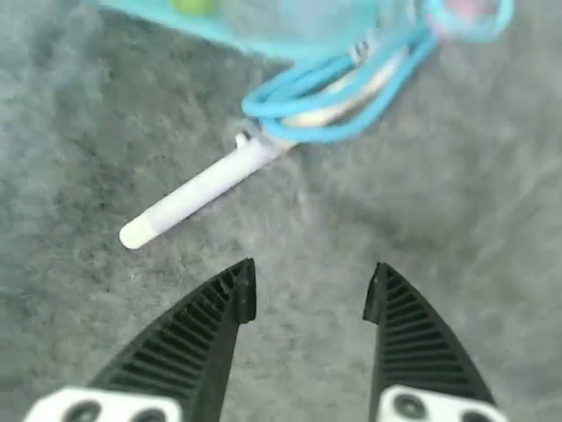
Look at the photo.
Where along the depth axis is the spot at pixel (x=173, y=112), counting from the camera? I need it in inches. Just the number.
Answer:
6.6
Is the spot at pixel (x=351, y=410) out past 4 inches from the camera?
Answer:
yep
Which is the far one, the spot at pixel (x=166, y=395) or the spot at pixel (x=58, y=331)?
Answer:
spot at pixel (x=58, y=331)
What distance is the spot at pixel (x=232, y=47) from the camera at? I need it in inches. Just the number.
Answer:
6.5
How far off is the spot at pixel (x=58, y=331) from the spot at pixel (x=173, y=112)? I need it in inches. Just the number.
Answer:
4.4
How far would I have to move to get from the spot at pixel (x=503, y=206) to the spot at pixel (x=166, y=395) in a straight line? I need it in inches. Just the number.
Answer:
6.1
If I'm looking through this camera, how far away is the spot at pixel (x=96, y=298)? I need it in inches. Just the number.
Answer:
7.0
